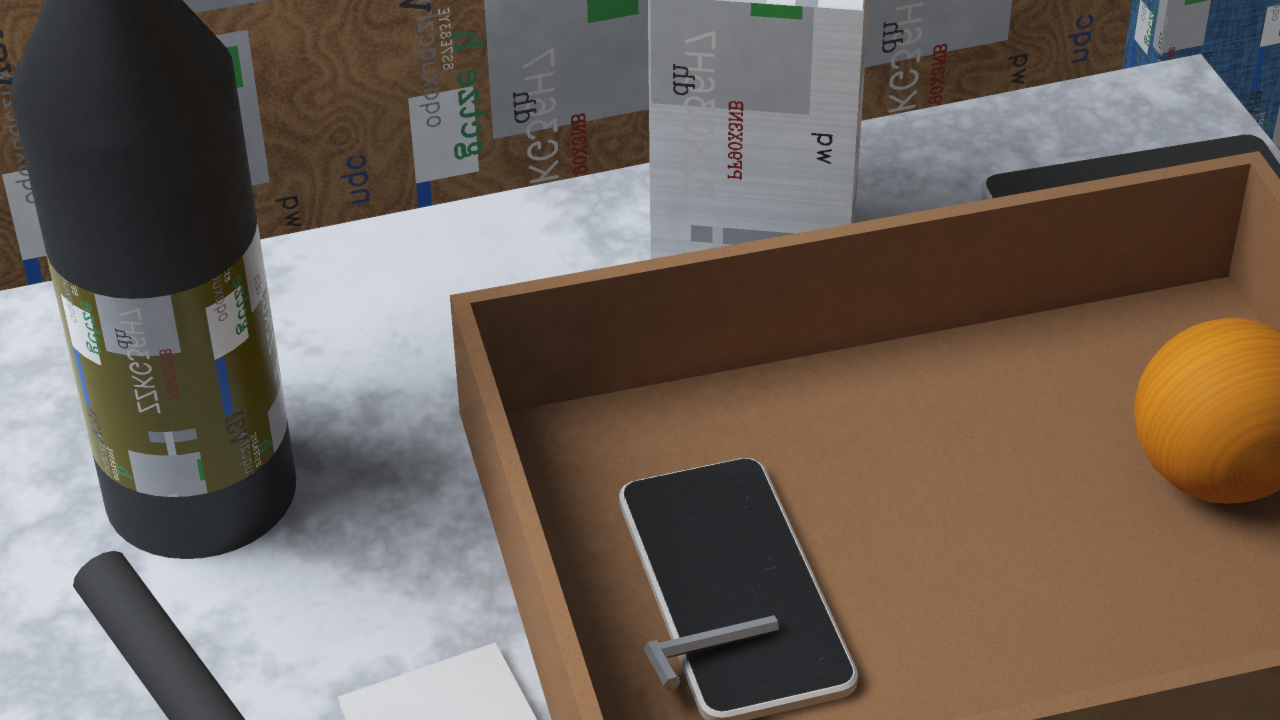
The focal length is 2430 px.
[INFO] the phone @ 735,575 camera depth: 106.4 centimeters.
[INFO] the hex key @ 702,643 depth estimate: 102.5 centimeters.
[INFO] depth reading for the spot at pixel 671,63: 114.9 centimeters.
[INFO] the spot at pixel 901,396 depth value: 115.9 centimeters.
[INFO] the spot at pixel 59,342 camera distance: 119.8 centimeters.
